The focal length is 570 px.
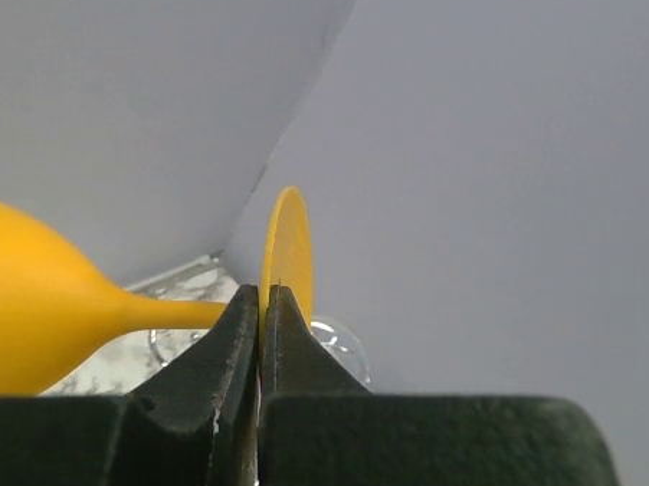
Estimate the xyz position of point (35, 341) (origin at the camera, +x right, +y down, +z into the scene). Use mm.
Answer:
(-78, 27, 148)

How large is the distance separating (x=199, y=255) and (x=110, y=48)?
478 millimetres

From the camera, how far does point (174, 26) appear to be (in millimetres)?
512

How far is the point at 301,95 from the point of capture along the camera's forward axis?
30.72 inches

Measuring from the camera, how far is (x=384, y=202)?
0.763 metres

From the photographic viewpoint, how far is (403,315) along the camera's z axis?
31.20 inches

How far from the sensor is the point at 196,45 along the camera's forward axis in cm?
55.2

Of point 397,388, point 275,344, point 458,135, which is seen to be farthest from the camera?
point 397,388

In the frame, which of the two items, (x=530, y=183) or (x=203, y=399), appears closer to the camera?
(x=203, y=399)

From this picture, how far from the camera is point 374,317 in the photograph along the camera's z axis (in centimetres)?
82.3

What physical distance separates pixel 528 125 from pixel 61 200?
0.510 m

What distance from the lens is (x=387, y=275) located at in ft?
2.594

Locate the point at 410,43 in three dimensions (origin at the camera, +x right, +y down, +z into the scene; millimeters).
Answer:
(104, -241, 681)

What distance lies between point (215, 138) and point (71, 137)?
0.214 m

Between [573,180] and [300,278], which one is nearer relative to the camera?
[300,278]

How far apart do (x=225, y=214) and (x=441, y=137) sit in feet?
1.185

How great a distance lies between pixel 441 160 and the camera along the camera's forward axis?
701mm

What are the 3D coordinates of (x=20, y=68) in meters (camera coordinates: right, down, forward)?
(-0.237, -0.136, 0.420)

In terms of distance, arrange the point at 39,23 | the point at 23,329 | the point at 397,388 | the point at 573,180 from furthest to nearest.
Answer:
the point at 397,388, the point at 573,180, the point at 39,23, the point at 23,329

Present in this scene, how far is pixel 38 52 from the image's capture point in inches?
16.61

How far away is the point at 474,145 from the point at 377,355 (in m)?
0.340

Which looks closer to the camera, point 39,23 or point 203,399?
point 203,399

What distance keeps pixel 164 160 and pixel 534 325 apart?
1.585 feet
